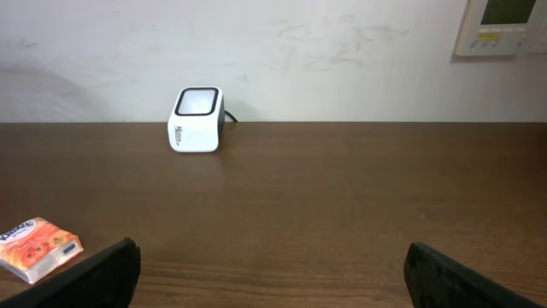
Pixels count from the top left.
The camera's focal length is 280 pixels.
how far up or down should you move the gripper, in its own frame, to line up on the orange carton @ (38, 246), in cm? down 13.7
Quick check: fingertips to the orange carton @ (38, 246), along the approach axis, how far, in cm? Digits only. 14.6
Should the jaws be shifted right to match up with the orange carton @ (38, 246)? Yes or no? No
